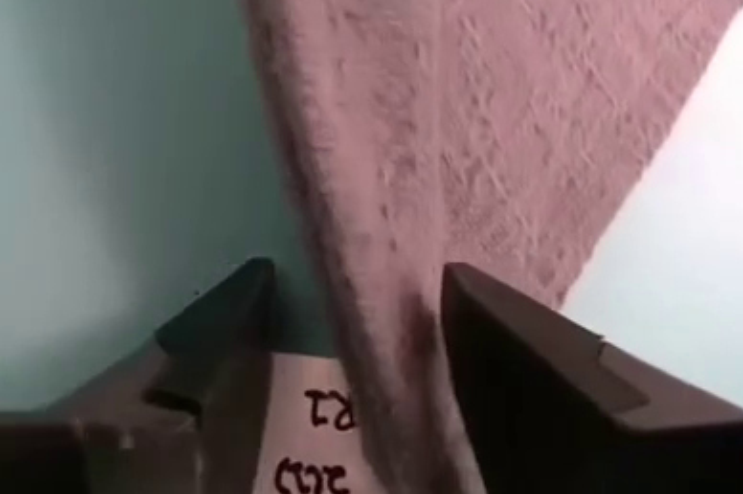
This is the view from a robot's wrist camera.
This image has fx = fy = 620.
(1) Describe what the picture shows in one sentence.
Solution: A pink textured cloth hangs between the two dark fingers of a gripper above a pale surface, with a light label bearing handwritten black characters at the bottom.
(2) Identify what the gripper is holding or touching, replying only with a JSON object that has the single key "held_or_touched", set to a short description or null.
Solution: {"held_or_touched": "pink textured cloth"}
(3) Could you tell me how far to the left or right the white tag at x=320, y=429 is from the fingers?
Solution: Left 0.7 centimetres
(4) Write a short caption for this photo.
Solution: Pink cloth between dark gripper fingers
